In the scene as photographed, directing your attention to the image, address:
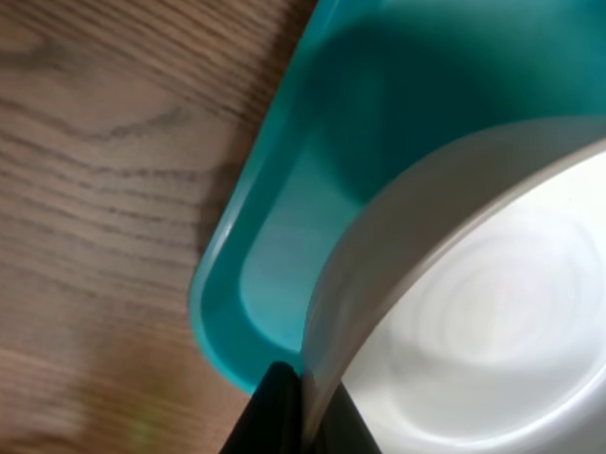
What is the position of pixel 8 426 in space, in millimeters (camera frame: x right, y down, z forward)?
(-126, 85, 211)

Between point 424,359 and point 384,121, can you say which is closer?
point 424,359

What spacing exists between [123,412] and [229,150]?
13.0cm

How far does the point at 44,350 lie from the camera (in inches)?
7.42

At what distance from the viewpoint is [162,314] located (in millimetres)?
182

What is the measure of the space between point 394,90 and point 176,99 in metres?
0.062

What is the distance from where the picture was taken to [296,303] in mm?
178

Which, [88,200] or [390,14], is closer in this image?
[390,14]

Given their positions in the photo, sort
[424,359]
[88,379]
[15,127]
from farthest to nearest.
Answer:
[88,379] > [15,127] > [424,359]

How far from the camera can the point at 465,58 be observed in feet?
0.443

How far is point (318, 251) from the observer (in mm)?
167

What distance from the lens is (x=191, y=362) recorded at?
0.641 feet

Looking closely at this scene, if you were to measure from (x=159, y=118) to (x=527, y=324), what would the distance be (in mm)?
113

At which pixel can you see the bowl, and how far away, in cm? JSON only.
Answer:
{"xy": [543, 301], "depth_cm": 11.8}

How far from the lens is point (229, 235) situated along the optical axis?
14.5 cm

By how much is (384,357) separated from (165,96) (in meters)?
0.092

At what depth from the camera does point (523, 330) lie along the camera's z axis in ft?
0.393

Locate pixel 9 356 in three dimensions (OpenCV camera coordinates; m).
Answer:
(-0.113, 0.050, 0.190)
